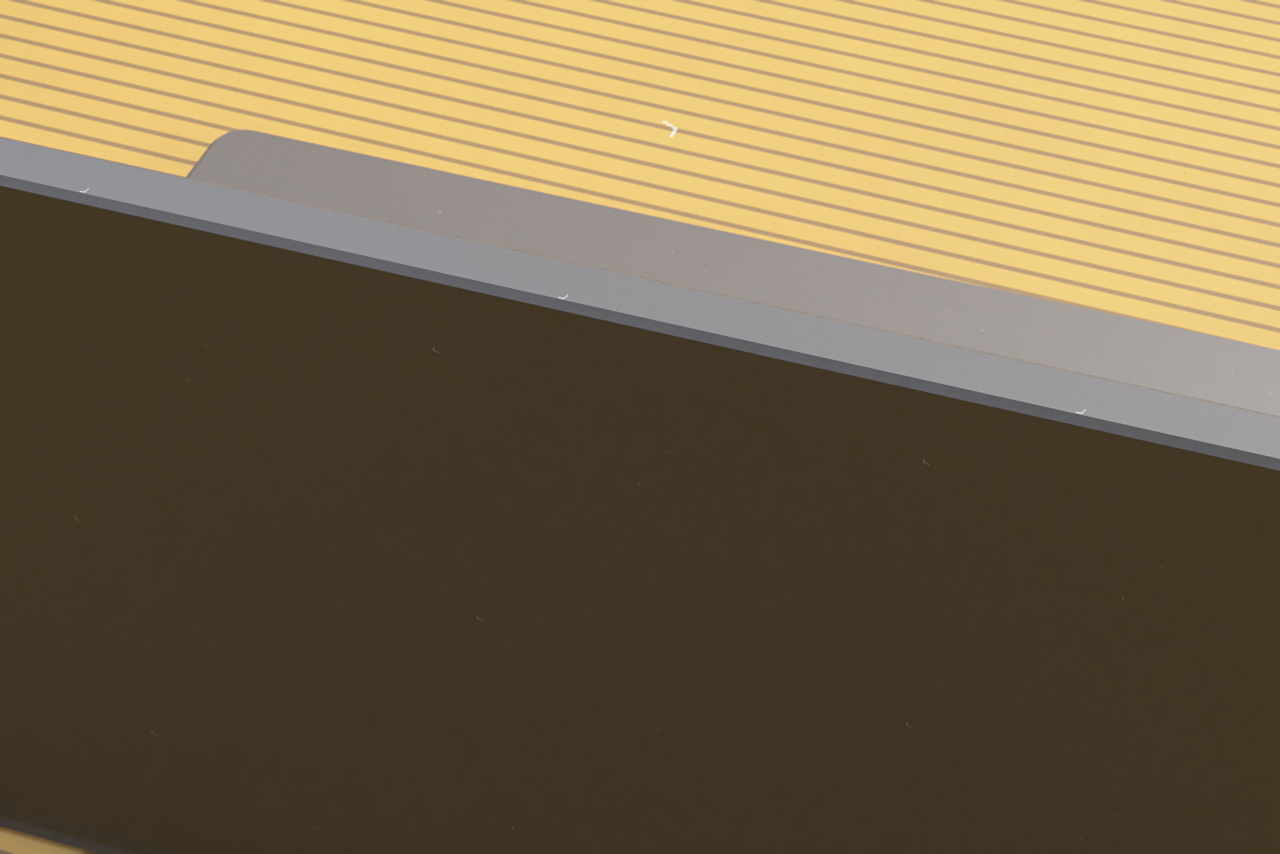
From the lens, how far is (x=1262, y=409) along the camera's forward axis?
2.124 feet

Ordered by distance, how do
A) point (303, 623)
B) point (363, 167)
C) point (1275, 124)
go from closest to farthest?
point (303, 623)
point (363, 167)
point (1275, 124)

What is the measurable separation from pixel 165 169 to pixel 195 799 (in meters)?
0.24

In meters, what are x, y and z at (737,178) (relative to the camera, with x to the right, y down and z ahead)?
(0.025, -0.063, 0.728)

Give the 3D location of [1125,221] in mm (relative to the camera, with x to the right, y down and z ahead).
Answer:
(121, -51, 719)

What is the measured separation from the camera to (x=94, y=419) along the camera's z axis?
16.69 inches

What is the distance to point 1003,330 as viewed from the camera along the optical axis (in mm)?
666

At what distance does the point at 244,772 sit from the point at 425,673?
6.5 cm

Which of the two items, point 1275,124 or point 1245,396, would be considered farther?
point 1275,124

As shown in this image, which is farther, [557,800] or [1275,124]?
[1275,124]

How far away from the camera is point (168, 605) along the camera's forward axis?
18.26 inches

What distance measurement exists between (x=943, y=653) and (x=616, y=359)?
0.07m

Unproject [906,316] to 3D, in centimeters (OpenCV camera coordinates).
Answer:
(6.2, -2.6, 66.9)

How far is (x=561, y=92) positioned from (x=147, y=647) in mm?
309

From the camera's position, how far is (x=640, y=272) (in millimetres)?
678

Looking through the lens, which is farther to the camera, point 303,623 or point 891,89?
point 891,89

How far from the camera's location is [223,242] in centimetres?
37.7

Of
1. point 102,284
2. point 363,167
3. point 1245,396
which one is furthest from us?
point 363,167

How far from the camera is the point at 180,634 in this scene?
0.47 metres

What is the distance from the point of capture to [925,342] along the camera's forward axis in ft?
1.18

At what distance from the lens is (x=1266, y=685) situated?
1.263ft

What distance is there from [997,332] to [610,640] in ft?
0.84

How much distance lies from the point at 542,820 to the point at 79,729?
89 millimetres
